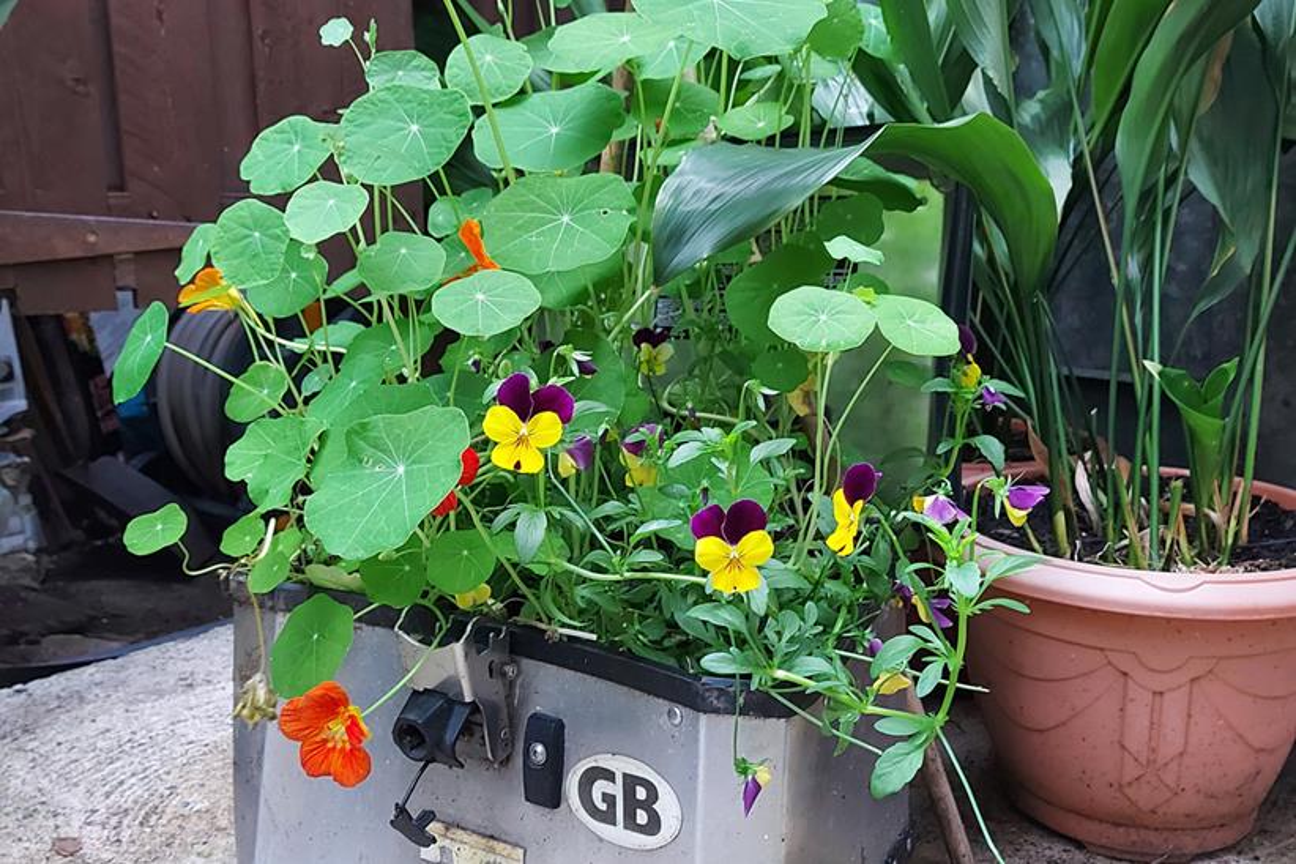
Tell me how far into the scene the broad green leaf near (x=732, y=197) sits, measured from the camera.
The broad green leaf near (x=732, y=197) sits about 0.841 m away.
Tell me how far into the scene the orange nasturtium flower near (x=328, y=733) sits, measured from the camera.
The orange nasturtium flower near (x=328, y=733) sits about 0.834 m away.
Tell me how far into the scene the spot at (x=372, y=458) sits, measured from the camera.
The spot at (x=372, y=458) sits about 0.809 m away.
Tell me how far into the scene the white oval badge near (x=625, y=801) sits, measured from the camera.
The white oval badge near (x=625, y=801) sits about 0.819 m away.
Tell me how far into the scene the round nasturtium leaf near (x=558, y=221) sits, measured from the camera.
The round nasturtium leaf near (x=558, y=221) sits about 0.883 m away.
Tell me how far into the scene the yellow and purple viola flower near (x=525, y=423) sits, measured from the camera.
The yellow and purple viola flower near (x=525, y=423) sits about 0.791 m away.
